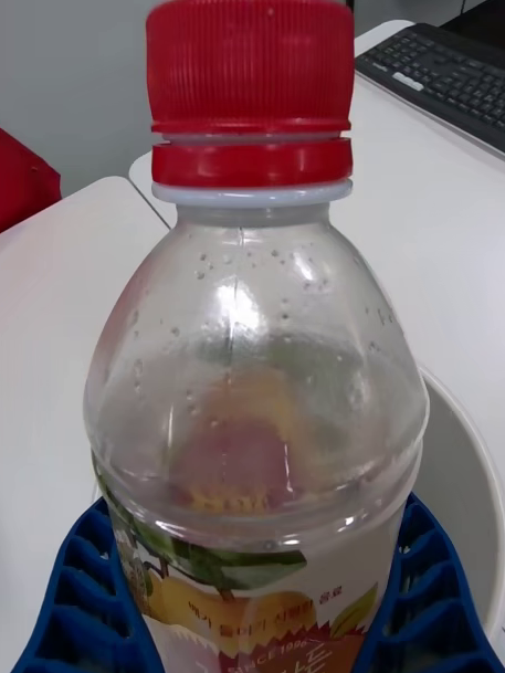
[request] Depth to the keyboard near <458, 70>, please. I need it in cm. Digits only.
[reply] 69.2
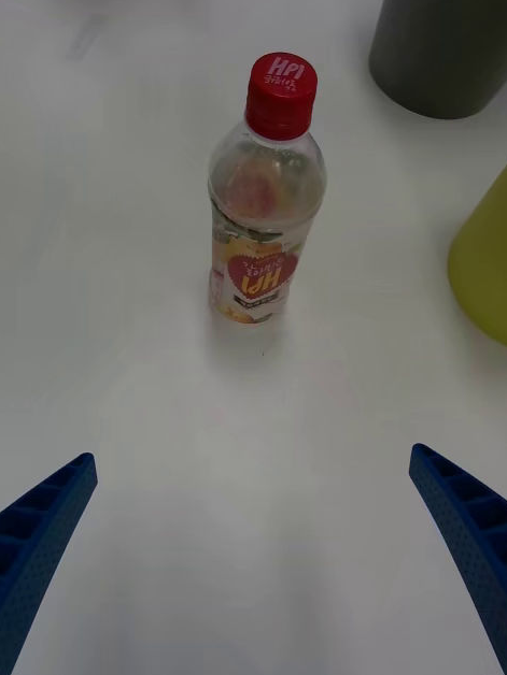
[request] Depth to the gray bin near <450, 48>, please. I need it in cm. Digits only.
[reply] 40.8
